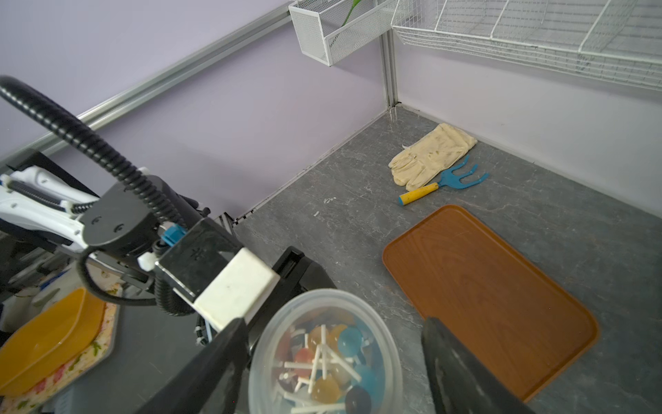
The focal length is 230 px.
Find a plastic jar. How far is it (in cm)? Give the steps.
Position in the image: (332, 308)
Edges: (255, 351), (397, 351)
Apparent size = 397 - 255 = 142 px
Actual size ≈ 6.0 cm
Depth = focal length · actual size / apparent size = 230 · 6.0 / 142 = 9.7 cm
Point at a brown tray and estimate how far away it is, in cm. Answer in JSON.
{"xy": [470, 282], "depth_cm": 44.8}
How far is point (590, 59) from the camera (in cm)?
29.3
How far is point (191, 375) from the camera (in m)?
0.064
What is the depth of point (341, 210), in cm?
64.5
